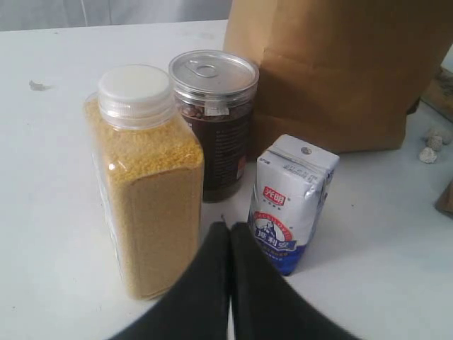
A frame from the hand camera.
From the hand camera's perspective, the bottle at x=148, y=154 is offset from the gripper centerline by 10mm up.
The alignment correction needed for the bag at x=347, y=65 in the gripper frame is 107mm to the right and 36mm up.
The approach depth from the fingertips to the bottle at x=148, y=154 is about 65mm.
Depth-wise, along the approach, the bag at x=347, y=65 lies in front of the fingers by 222mm.
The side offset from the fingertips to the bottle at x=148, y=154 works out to 41mm to the left.
